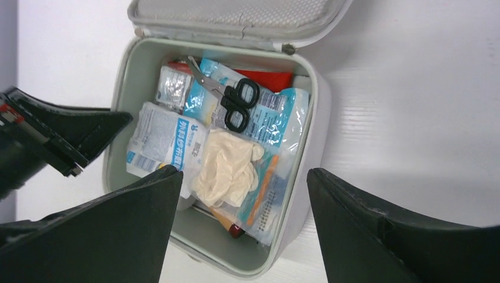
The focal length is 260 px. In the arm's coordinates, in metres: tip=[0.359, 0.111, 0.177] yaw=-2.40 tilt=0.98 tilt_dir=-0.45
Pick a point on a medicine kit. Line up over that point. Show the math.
Medicine kit: pixel (240, 35)
Spot straight below the gripper: (294, 161)
Error right in the picture ~ -0.047 m
Error up in the picture ~ 0.118 m
Picture right, in the arm's axes = (cos(yaw), sin(yaw)) = (cos(-2.40), sin(-2.40)) = (-0.737, -0.675)
Picture up, in the arm's axes = (-sin(yaw), cos(yaw)) = (0.675, -0.737)
Move = error right * picture right + error up * picture up = -0.047 * (-0.737, -0.675) + 0.118 * (0.675, -0.737) = (0.114, -0.055) m
Target = tip + move = (0.359, 0.111) + (0.114, -0.055) = (0.473, 0.056) m
Distance to move = sqrt(0.114**2 + (-0.055)**2) = 0.127 m
Lined up before moving (within 0.02 m)? 0.127 >= 0.02, so no
